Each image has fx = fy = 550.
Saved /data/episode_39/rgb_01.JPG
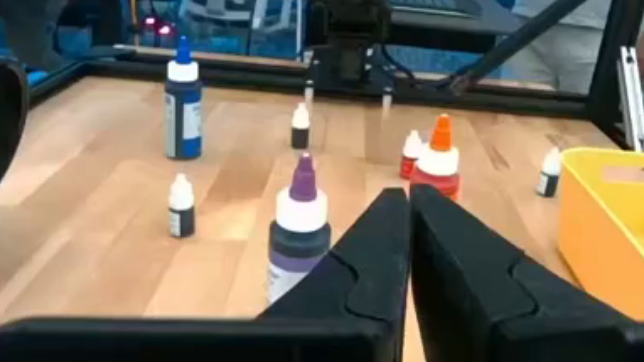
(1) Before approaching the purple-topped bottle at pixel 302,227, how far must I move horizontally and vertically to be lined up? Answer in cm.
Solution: 4.2 cm to the left, 10.1 cm down.
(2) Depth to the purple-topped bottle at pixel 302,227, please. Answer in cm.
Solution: Approximately 29.2 cm.
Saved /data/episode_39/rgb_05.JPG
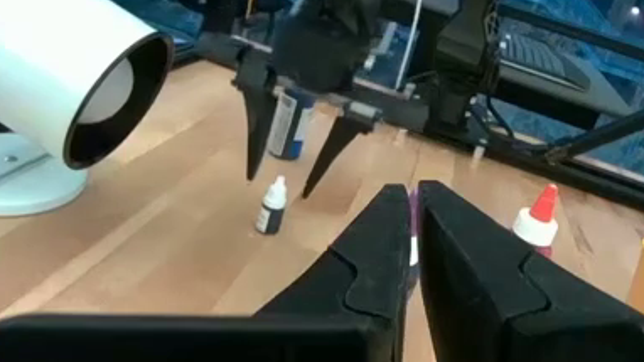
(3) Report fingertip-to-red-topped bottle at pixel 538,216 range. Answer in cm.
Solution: Approximately 28.7 cm.
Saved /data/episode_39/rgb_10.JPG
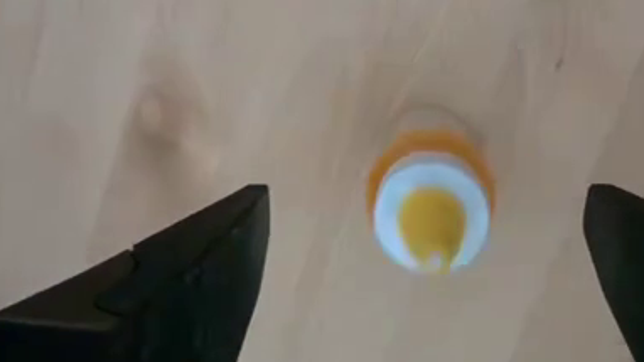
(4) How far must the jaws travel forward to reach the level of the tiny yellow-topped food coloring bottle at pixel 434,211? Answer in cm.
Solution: Approximately 2.0 cm.
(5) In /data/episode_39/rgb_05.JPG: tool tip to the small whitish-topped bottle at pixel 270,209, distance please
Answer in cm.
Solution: Approximately 33.5 cm.
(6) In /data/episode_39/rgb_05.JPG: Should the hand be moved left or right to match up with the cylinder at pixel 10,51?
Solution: Left.
